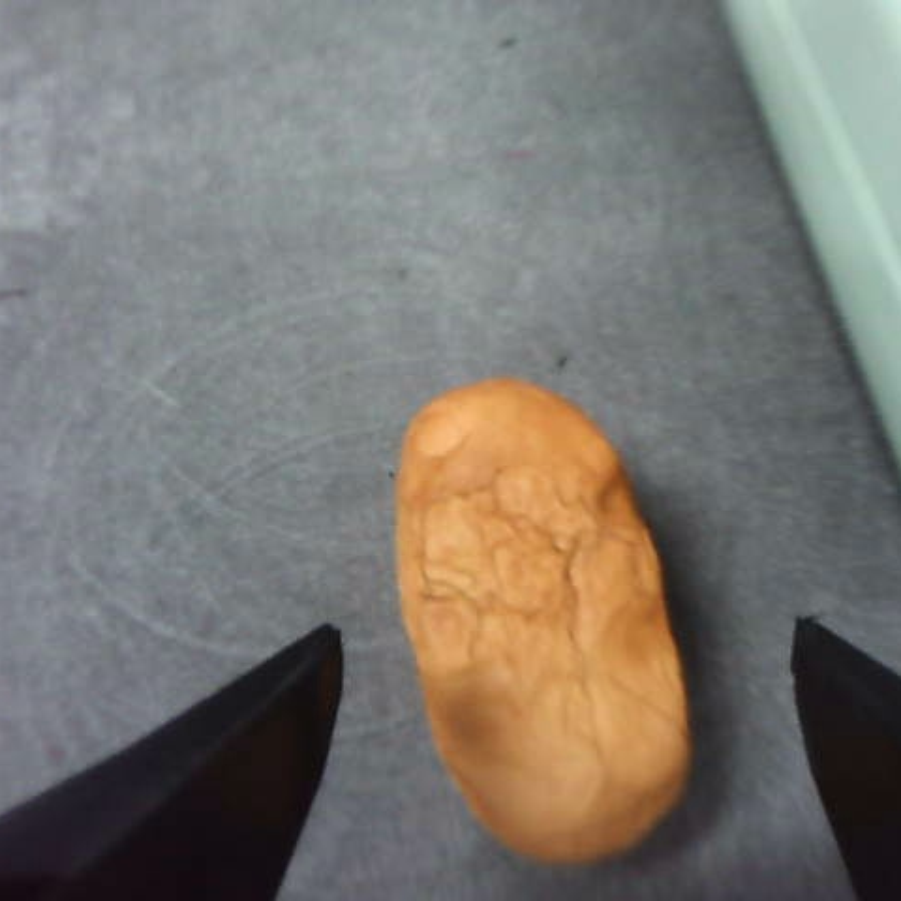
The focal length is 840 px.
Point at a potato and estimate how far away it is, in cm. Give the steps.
Pixel: (537, 609)
Opposite edges: (478, 384), (600, 858)
Span in the image = √((600 − 478)² + (858 − 384)²) = 489 px
Actual span ≈ 8.9 cm
Depth = focal length × actual span / span in the image = 840 × 8.9 / 489 = 15.3 cm
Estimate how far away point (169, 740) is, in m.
0.09
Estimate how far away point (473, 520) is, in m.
0.16
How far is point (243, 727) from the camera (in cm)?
9.1
